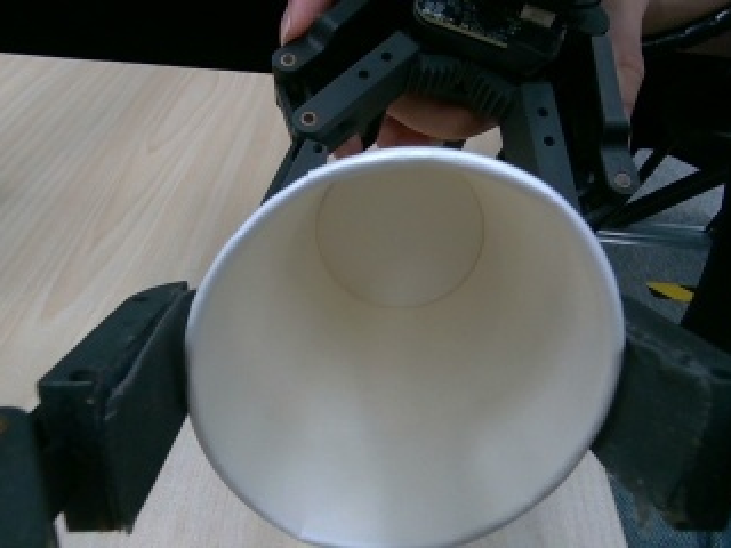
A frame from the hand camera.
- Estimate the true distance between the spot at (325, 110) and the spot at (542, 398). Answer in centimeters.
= 9.9
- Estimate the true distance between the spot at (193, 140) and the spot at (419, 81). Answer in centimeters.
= 22.7
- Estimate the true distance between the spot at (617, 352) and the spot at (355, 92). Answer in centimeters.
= 10.5
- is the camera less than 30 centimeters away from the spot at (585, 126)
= yes
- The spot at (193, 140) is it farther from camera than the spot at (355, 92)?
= yes
